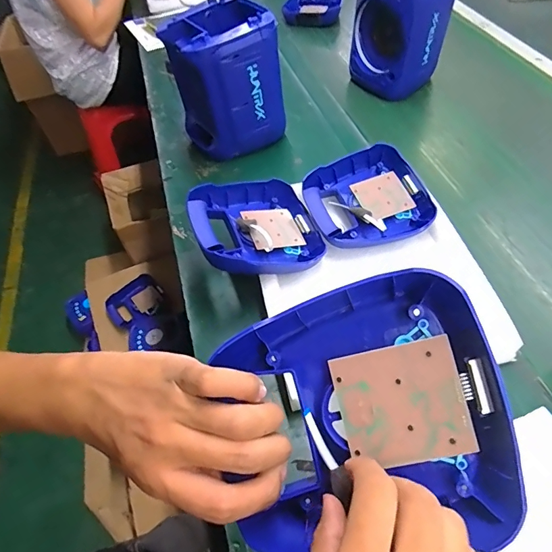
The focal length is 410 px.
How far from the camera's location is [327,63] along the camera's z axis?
3.496 ft

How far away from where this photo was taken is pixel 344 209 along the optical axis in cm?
61.9

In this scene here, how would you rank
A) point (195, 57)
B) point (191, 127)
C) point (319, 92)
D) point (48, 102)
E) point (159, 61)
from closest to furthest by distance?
point (195, 57)
point (191, 127)
point (319, 92)
point (159, 61)
point (48, 102)

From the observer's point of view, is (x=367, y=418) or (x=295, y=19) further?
(x=295, y=19)

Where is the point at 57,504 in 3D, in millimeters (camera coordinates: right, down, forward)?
(-610, 638, 1157)

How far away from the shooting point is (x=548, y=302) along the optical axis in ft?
1.873

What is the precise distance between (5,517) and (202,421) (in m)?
1.241

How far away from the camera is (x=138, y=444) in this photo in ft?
0.826

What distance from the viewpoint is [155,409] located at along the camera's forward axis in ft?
0.845

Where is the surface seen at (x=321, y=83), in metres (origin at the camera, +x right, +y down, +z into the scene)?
(0.111, -0.462, 0.972)

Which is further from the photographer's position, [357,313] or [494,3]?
[494,3]

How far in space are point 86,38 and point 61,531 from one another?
144.2 cm

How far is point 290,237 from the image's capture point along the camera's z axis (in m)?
0.596

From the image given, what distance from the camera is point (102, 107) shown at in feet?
4.904

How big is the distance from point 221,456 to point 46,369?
15.2 centimetres

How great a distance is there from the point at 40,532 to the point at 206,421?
121.7 cm

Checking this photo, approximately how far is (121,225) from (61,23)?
0.633 meters

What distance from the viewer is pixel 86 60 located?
4.414ft

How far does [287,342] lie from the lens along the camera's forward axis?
0.290 m

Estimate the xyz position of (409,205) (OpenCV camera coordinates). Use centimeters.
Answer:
(20.7, -10.9, 62.2)

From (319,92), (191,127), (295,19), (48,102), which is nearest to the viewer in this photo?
(191,127)

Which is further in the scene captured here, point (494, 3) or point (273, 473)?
point (494, 3)

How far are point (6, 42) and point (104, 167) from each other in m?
0.782
